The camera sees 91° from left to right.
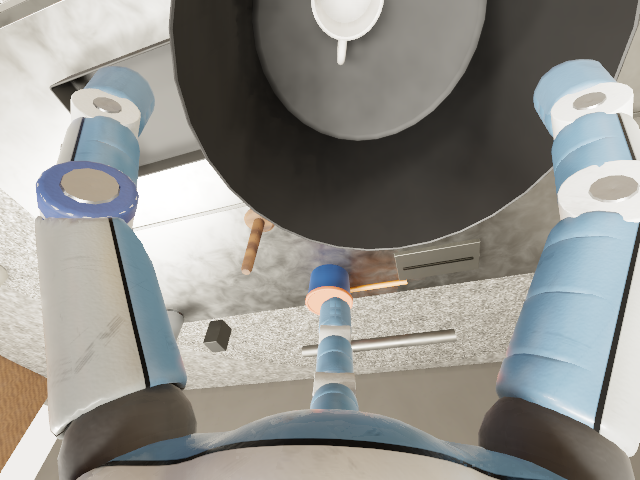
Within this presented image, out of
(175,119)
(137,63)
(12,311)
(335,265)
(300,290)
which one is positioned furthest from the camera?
(12,311)

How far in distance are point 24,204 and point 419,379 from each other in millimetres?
2915

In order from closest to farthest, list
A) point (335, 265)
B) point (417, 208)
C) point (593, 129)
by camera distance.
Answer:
1. point (593, 129)
2. point (417, 208)
3. point (335, 265)

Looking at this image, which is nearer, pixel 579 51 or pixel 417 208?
pixel 579 51

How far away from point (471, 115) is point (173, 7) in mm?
388

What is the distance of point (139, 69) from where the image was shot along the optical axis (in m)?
0.518

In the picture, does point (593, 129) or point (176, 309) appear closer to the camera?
point (593, 129)

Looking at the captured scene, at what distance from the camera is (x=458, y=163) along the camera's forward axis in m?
0.429

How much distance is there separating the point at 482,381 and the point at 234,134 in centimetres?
300.9

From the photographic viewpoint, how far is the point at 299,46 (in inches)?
19.06

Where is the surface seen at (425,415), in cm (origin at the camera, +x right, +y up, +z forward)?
(86.5, -143.9, 260.0)

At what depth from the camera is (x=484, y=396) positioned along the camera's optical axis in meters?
2.575

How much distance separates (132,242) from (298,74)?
1.707 ft

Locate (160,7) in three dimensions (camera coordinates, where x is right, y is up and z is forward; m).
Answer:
(-0.232, 0.338, 0.462)

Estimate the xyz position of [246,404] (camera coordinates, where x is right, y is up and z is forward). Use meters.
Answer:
(-0.720, -1.611, 3.106)

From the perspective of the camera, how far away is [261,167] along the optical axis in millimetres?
404

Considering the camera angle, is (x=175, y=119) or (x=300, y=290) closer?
(x=175, y=119)

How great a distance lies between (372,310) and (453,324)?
0.633m

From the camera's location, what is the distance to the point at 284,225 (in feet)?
1.240

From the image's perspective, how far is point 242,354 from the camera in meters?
2.806

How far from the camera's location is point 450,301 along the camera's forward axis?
215.9cm

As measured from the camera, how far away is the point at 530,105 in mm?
348

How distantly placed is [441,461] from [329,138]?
0.577 m
